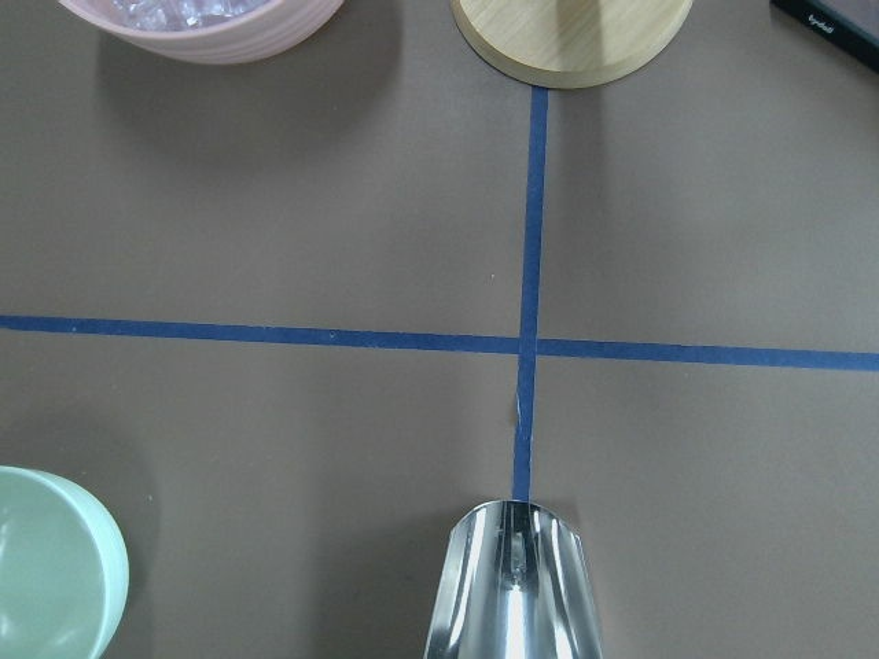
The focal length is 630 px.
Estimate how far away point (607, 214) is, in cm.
37.3
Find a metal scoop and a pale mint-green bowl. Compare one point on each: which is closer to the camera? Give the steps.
Metal scoop: at (514, 597), depth ≈ 34.0 cm
Pale mint-green bowl: at (62, 545), depth ≈ 37.9 cm
Compare the depths: 34.0 < 37.9
Closer to the camera: metal scoop
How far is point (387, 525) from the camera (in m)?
0.372
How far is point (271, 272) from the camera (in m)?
0.393
